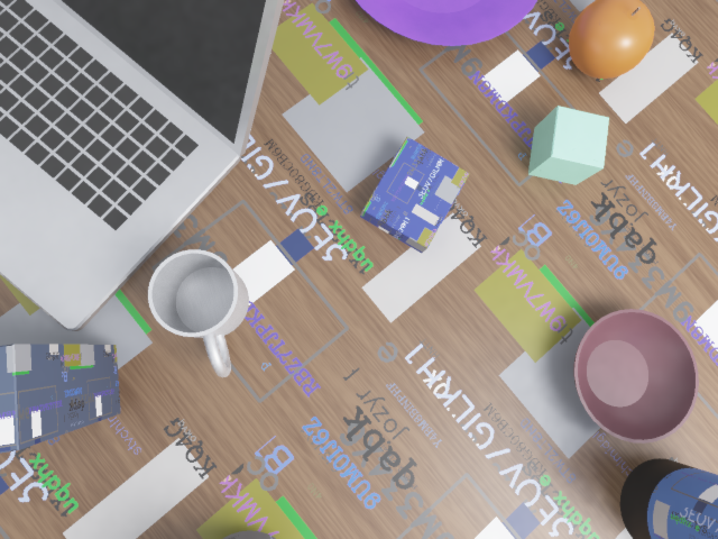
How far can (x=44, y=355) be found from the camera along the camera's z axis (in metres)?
0.335

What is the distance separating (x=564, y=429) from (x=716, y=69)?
43.8cm

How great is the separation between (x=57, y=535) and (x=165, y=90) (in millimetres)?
410

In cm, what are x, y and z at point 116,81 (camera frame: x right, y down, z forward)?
(-23.3, -18.0, 48.6)

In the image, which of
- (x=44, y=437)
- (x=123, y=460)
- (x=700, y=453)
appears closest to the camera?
(x=44, y=437)

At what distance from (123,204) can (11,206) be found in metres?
0.098

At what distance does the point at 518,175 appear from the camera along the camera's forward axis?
1.729 feet

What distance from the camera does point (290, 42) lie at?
52.4cm

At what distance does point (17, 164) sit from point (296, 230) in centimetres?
26.2

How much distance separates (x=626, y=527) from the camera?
0.482 metres

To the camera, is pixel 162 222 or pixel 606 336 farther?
pixel 606 336

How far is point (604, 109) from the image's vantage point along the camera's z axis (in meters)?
0.548

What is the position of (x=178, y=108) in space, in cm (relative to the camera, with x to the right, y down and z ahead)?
(-17.4, -15.6, 48.9)

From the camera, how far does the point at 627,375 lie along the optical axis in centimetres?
50.2

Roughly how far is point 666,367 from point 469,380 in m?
0.196

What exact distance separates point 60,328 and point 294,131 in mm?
286

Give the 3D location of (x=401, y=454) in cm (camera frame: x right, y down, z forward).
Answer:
(3.9, 17.3, 47.4)

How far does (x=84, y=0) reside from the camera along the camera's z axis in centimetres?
46.5

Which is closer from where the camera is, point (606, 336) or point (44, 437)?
point (44, 437)

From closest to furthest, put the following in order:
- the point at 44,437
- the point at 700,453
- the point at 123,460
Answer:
the point at 44,437
the point at 123,460
the point at 700,453

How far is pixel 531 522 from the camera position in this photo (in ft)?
1.562

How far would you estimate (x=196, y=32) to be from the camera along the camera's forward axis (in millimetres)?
411
